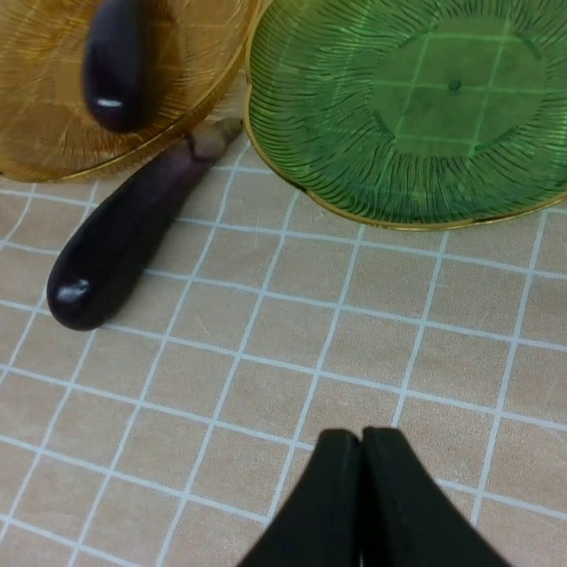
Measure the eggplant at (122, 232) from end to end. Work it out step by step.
True span: about 14.2 cm
Edge pixels: (61, 324), (191, 131)
Apparent span = sqrt((191 - 61)^2 + (324 - 131)^2) = 233 px
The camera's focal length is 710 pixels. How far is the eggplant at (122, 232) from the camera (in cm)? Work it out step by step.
Depth = focal length * true span / apparent span = 710 * 14.2 / 233 = 43.3 cm
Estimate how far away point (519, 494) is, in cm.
31.8
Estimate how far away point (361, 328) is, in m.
0.37
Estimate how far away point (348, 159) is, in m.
0.41
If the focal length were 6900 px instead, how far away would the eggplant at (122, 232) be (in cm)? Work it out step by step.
Depth = focal length * true span / apparent span = 6900 * 14.2 / 233 = 420.5 cm
